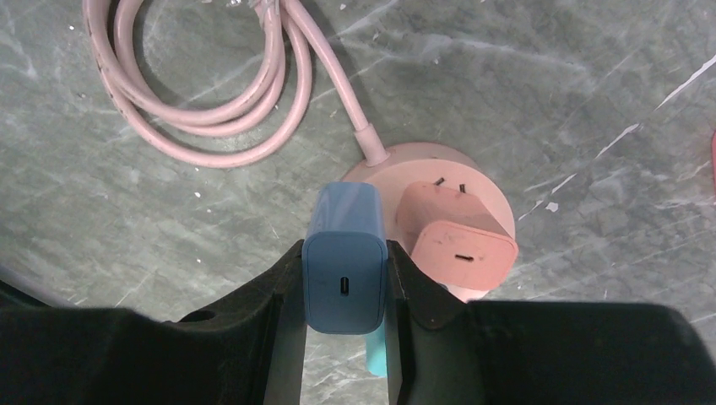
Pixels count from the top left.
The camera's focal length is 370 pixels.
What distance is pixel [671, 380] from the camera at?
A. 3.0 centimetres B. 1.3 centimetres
A.

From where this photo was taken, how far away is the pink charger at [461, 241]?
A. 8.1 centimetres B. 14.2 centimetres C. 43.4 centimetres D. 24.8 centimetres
B.

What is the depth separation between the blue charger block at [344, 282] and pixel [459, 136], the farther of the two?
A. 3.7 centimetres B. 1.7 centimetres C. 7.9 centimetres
C.

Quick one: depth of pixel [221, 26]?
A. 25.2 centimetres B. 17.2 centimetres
B.

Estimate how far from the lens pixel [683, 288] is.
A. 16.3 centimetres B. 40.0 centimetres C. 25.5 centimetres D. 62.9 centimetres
C.

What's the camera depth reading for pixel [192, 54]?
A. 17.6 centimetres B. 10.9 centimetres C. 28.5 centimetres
A.

